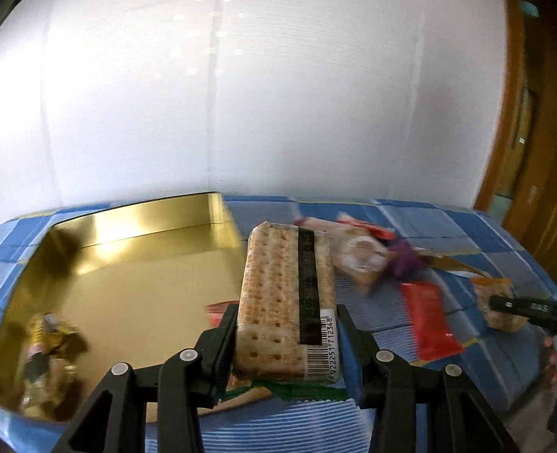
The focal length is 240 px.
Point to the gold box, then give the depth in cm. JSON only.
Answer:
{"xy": [131, 286], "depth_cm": 22.9}

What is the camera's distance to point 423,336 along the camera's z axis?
18.7cm

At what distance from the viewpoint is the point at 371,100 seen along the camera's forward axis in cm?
39.8

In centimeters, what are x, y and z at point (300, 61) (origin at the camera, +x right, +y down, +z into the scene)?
(3.6, -28.8, 34.3)

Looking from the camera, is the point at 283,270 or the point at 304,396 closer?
the point at 304,396

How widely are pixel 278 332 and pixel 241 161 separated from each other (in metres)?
0.387

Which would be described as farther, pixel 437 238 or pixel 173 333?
pixel 437 238

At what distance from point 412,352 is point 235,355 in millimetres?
193

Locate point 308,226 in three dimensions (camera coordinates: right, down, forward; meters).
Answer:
(0.040, 0.000, 0.323)

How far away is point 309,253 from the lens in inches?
4.94

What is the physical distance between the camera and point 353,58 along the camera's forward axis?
34.8 cm

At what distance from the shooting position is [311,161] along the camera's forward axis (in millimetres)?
455

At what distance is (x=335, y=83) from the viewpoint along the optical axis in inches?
14.69

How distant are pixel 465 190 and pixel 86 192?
0.983m

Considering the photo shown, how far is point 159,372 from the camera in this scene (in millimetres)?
61

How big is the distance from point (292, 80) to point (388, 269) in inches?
13.42

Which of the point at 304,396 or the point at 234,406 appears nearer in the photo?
the point at 304,396

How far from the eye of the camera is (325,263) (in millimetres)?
122
